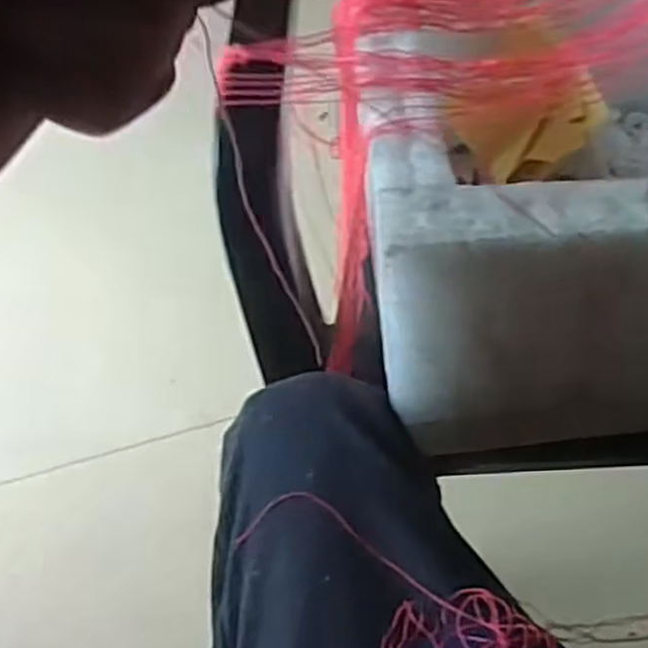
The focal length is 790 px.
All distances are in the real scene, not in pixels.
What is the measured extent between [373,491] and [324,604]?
62 millimetres

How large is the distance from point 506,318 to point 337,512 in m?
0.125

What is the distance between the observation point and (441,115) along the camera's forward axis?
15.58 inches

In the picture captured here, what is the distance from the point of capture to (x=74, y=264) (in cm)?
88.6

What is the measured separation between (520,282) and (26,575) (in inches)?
25.67

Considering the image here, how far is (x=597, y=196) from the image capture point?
35.4 cm

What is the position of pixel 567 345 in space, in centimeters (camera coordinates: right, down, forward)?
(13.0, 1.2, 40.8)

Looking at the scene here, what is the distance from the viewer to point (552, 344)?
0.407 meters

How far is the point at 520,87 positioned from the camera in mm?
395

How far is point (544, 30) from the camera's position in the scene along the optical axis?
42.1 centimetres

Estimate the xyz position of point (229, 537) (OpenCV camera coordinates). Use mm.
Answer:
(-43, 103, 389)

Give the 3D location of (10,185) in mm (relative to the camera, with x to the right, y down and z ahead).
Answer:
(-287, -127, 842)

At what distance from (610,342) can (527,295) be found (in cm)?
6.9

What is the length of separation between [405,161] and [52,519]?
0.629 meters

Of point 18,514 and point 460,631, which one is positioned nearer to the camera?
point 460,631

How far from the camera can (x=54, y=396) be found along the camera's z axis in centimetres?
87.7

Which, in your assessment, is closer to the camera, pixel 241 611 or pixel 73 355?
pixel 241 611

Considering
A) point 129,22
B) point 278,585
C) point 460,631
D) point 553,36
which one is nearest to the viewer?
point 129,22

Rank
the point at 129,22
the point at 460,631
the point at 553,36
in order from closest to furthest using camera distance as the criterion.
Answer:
the point at 129,22 → the point at 460,631 → the point at 553,36

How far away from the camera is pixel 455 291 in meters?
0.367

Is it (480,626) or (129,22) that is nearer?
(129,22)

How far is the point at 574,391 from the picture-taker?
445 millimetres

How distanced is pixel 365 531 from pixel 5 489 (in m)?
0.579
